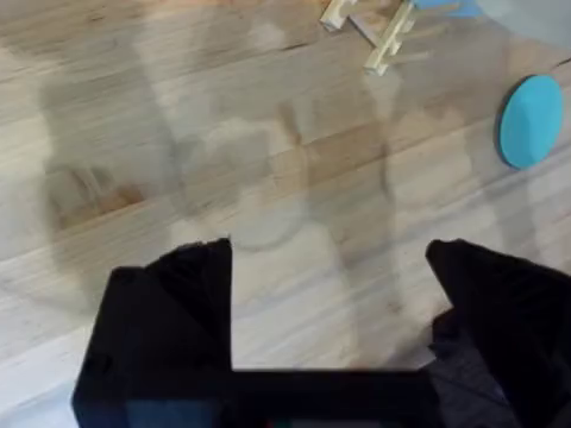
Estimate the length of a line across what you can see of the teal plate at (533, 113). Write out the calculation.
Actual size ≈ 11.7 cm
Edge pixels: (514, 167), (549, 76)
Apparent size = sqrt((549 - 514)^2 + (167 - 76)^2) = 97 px
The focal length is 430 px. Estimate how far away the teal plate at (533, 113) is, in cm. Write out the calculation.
Depth = focal length * actual size / apparent size = 430 * 11.7 / 97 = 51.9 cm
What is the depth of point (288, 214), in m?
0.443
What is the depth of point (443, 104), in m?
0.487
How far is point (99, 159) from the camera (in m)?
0.354
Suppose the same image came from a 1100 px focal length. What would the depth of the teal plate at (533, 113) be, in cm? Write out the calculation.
Depth = focal length * actual size / apparent size = 1100 * 11.7 / 97 = 132.7 cm
